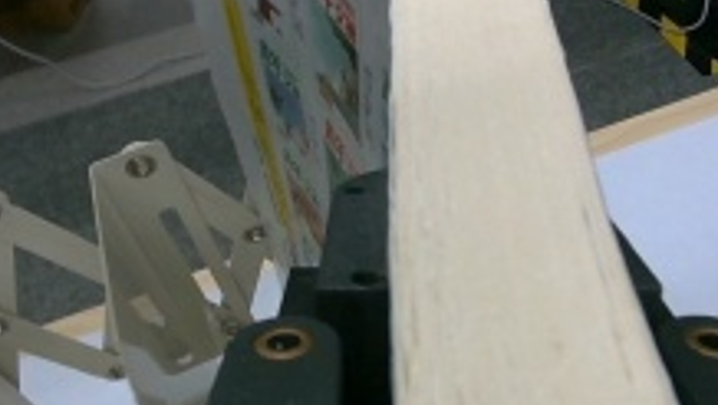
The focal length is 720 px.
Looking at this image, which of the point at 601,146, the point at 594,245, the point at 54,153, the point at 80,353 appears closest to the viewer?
the point at 594,245

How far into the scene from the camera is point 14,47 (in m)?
1.633

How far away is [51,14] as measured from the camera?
174.1 centimetres

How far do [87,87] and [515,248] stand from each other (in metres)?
1.672

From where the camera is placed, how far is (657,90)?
1.378 metres

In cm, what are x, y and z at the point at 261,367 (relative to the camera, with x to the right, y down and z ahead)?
(-1.0, 1.6, 7.3)

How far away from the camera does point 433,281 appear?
0.232ft

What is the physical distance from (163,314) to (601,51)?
4.524 ft

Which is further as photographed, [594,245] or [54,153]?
[54,153]

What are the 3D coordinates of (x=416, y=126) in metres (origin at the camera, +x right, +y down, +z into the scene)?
(0.007, -0.009, 0.082)

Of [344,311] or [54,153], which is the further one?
[54,153]

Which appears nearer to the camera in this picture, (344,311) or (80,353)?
(344,311)

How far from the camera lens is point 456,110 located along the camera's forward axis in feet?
0.273

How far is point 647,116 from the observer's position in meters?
0.427

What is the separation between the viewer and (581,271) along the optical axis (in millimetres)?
70

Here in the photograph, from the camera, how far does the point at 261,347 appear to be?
0.249ft

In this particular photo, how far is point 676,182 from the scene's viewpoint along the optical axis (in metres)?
0.379

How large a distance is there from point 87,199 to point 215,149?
0.256 meters

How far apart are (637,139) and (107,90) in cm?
139.8

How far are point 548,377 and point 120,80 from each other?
65.46 inches

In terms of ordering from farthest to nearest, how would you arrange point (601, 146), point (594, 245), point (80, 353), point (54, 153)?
point (54, 153)
point (601, 146)
point (80, 353)
point (594, 245)

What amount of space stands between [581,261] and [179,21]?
69.99 inches

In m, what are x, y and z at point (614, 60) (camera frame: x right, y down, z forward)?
(0.532, -0.295, 1.448)
